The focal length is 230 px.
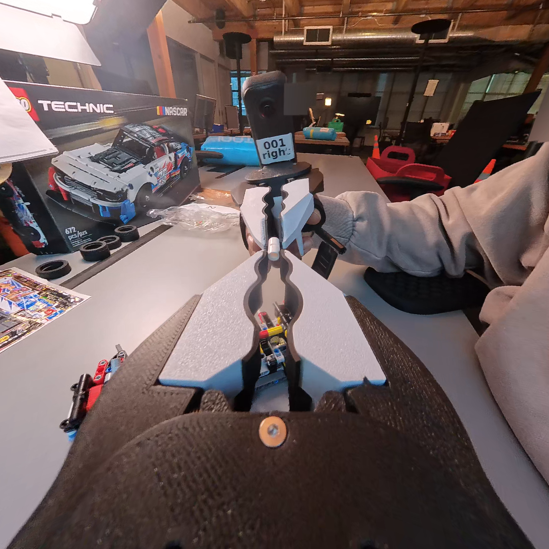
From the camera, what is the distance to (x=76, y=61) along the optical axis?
0.445 m

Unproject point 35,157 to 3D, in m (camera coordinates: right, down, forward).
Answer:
(-0.353, -0.173, 0.341)

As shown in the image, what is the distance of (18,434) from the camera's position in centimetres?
19.3

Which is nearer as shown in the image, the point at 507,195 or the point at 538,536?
the point at 538,536

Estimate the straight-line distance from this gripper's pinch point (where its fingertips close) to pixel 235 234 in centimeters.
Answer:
40.9

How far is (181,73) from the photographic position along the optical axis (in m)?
4.671

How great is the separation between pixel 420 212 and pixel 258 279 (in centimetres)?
35.6

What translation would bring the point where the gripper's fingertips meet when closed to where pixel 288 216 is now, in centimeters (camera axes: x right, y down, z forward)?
(1.0, -2.8, 1.7)

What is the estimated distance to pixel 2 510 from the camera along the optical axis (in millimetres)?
156

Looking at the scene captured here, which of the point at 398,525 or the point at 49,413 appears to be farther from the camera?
the point at 49,413

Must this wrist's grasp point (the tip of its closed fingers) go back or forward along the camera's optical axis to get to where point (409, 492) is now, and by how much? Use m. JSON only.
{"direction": "back", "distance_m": 0.111}

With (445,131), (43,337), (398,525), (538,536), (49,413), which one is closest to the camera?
(398,525)

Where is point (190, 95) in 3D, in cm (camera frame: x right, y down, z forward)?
(-179.3, -380.8, 488.9)

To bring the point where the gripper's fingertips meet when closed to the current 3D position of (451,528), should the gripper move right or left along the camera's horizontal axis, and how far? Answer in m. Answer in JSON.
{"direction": "right", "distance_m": 0.029}

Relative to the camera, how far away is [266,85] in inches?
8.26

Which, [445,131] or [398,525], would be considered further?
[445,131]

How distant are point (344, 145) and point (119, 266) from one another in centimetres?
272.0

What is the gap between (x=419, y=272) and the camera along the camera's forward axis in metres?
0.368

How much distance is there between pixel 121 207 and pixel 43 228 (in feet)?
0.448

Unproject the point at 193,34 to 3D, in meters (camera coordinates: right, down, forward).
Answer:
(-1.676, -4.968, 4.761)

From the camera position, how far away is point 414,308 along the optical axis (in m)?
0.327

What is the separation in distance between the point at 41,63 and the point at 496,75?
7.958 metres

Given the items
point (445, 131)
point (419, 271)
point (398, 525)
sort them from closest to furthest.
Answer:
point (398, 525) → point (419, 271) → point (445, 131)

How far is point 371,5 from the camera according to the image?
471.0cm

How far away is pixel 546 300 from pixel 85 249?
0.626m

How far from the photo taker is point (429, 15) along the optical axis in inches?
174.99

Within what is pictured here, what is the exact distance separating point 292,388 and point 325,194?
0.692 metres
